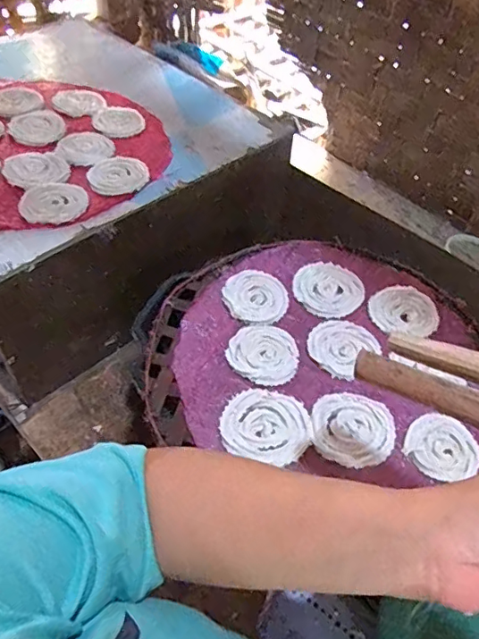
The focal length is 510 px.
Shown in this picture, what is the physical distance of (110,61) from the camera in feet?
3.195

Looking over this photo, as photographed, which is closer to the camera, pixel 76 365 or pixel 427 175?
pixel 76 365

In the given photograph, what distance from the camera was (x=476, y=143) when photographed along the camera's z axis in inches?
30.71

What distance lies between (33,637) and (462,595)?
19.9cm

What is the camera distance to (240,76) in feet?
3.851

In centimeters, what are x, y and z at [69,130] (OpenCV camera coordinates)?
(-25.1, -27.9, 75.4)

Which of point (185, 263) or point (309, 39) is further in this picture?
point (309, 39)

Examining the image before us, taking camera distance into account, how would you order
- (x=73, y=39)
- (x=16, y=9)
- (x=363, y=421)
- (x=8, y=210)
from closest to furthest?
1. (x=363, y=421)
2. (x=8, y=210)
3. (x=73, y=39)
4. (x=16, y=9)

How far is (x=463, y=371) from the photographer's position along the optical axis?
0.314 meters

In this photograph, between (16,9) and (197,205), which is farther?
(16,9)

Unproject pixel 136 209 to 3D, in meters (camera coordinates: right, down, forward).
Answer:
(-0.134, -0.143, 0.663)

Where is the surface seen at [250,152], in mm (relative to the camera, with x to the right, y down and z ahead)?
(17, -250, 755)

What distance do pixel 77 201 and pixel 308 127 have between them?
641mm

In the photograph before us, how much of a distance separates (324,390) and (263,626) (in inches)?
10.61

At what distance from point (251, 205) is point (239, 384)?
1.174ft

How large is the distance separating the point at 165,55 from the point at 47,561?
4.130ft

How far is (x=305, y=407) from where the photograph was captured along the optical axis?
1.673 ft

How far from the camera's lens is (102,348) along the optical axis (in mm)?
784

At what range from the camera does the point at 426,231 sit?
2.917 feet

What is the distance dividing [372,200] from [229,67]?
21.23 inches

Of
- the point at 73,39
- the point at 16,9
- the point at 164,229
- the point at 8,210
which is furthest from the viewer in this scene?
the point at 16,9

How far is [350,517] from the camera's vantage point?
0.897 ft

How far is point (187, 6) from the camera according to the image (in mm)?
1153
